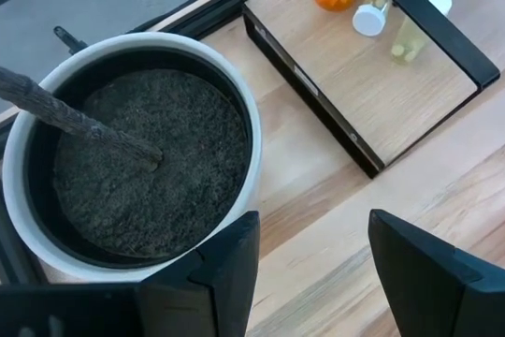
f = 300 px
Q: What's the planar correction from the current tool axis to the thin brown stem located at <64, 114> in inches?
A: Left 3.5 in, up 1.5 in.
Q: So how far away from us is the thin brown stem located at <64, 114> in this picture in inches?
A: ~4.2 in.
